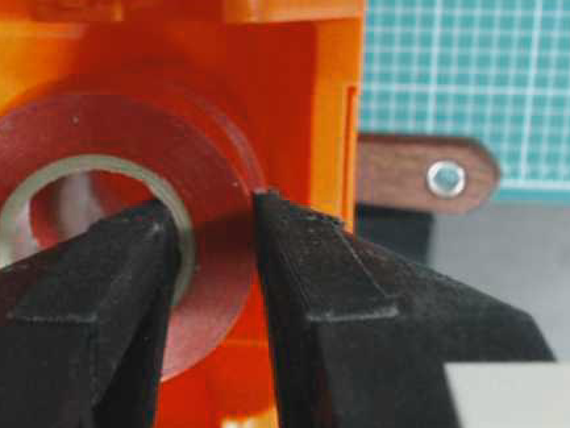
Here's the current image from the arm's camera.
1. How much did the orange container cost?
I can't tell its price from a photo.
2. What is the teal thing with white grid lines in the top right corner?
A cutting mat
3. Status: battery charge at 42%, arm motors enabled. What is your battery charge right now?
My battery charge is at 42%.
4. Okay, point (554, 244) versus the tape @ (83, 140): which one's closer to the camera?
The tape @ (83, 140).
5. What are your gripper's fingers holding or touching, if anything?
A roll of tape
